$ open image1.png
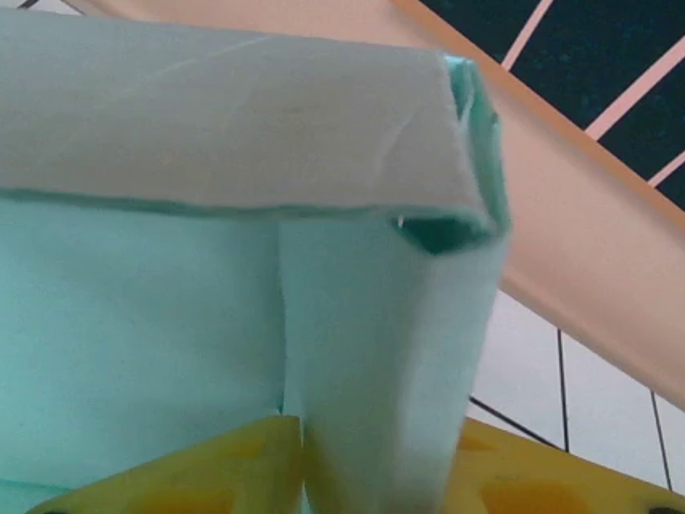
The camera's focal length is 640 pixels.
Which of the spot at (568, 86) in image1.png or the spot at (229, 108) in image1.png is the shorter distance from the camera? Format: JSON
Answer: {"value": "spot at (229, 108) in image1.png"}
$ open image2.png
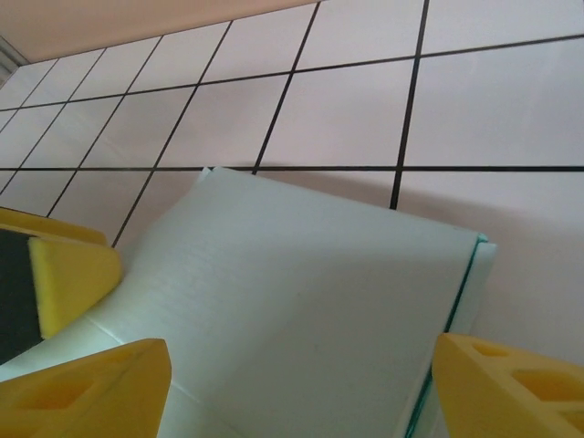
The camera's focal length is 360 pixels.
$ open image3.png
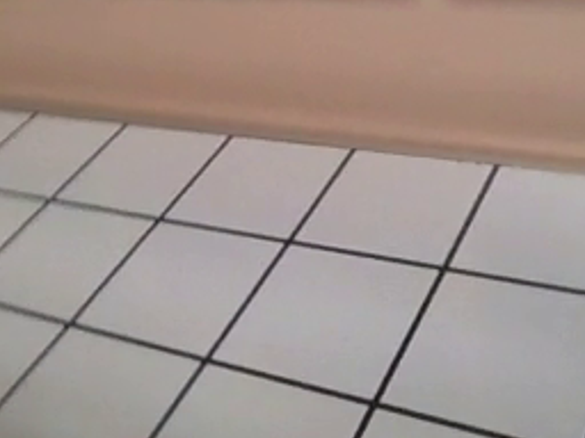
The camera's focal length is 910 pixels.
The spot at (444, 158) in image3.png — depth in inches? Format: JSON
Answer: {"value_in": 23.2}
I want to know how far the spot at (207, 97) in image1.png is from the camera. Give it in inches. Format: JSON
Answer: {"value_in": 2.7}
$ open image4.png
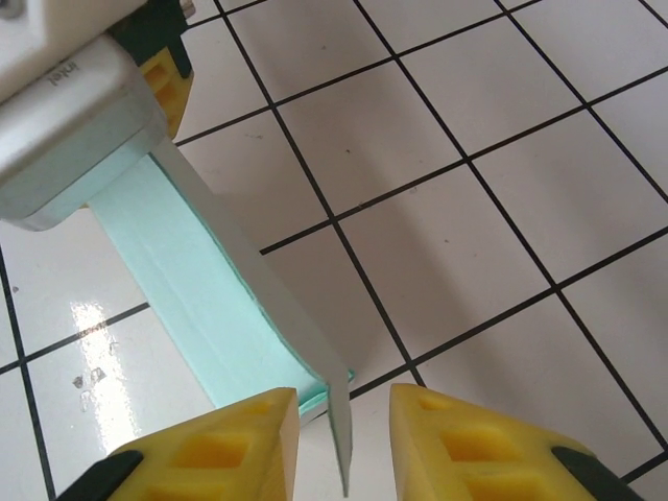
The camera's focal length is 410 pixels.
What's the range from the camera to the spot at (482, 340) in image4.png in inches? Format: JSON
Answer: {"value_in": 9.3}
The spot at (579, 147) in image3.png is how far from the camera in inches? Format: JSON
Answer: {"value_in": 22.4}
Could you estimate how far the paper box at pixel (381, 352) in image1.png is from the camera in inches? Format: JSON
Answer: {"value_in": 2.6}
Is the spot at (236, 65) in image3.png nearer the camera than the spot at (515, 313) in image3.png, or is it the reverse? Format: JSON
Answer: {"value": "spot at (515, 313) in image3.png"}
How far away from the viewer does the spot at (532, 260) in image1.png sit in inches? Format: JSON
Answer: {"value_in": 18.3}
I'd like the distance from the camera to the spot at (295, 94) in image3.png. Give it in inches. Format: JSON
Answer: {"value_in": 26.0}
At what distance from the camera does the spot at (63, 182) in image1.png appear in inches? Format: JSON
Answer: {"value_in": 2.1}
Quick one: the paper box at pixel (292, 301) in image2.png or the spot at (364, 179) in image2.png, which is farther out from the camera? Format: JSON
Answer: {"value": "spot at (364, 179) in image2.png"}
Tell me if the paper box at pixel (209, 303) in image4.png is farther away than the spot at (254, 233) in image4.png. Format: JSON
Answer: {"value": false}
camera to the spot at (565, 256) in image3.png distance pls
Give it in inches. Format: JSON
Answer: {"value_in": 19.5}
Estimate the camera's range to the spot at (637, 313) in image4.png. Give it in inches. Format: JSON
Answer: {"value_in": 9.5}
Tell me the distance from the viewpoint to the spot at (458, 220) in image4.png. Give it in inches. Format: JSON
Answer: {"value_in": 10.3}
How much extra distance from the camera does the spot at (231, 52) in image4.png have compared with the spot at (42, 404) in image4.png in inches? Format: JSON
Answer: {"value_in": 3.3}
